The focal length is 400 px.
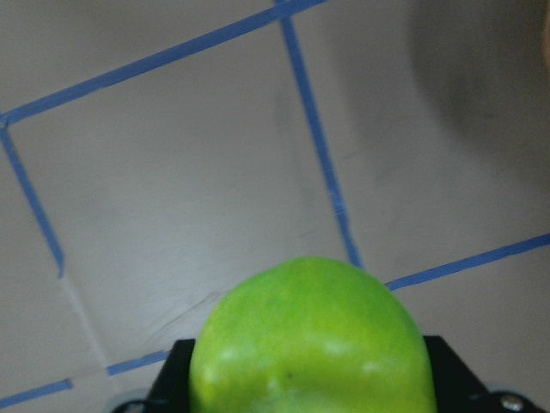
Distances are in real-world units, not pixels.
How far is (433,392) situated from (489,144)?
0.800 feet

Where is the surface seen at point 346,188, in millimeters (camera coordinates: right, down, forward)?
(56, -15, 323)

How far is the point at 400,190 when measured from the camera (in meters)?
0.322

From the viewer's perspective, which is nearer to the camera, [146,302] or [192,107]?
[192,107]

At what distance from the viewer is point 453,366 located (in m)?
0.123

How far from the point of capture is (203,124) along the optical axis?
0.314 metres

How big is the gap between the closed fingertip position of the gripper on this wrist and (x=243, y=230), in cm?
18.2

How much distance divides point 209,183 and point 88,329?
0.582 feet

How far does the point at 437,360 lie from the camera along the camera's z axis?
13.0cm

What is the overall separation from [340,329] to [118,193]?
0.888 ft

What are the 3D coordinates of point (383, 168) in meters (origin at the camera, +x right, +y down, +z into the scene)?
(0.085, -0.031, 0.318)

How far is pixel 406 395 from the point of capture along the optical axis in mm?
106

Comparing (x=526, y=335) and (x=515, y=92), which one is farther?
(x=526, y=335)

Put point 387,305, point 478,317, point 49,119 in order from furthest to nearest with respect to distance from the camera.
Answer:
point 478,317, point 49,119, point 387,305

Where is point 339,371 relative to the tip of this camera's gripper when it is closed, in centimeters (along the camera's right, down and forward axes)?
(0.4, -1.5, -5.6)

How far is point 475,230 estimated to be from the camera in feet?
1.075

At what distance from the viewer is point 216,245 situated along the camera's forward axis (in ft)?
1.109

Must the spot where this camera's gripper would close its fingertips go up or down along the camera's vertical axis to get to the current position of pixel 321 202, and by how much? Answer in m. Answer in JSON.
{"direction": "up", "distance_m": 0.061}

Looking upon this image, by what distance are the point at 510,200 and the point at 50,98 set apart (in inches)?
14.77

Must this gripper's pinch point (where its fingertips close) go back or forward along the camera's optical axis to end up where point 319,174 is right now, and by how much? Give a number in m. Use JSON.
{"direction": "forward", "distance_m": 0.161}

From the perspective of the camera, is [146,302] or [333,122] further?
[146,302]

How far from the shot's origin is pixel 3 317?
0.362m

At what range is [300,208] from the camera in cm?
32.8

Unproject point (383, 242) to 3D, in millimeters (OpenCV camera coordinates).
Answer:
(89, 30, 333)

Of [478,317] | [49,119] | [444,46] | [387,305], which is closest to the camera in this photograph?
[387,305]

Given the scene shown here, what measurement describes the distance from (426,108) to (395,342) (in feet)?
0.790

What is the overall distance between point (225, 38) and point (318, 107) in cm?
8.7
